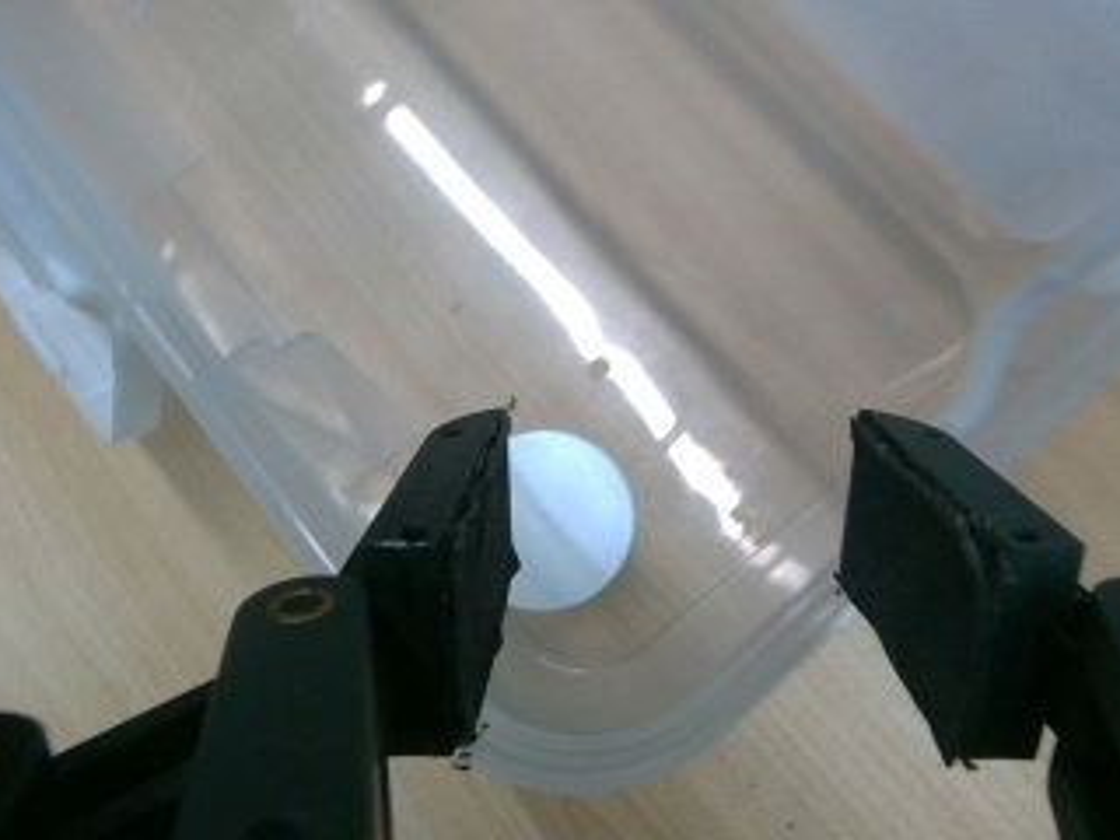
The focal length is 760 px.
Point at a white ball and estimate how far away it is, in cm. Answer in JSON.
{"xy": [568, 523], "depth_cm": 22.1}
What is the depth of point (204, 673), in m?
0.213
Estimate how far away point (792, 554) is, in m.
0.220
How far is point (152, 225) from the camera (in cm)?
23.9
